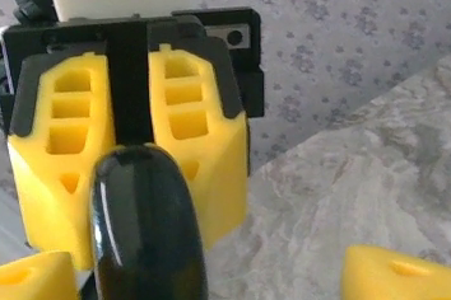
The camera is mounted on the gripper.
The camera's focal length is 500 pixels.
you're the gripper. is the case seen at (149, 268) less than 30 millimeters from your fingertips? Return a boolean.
true
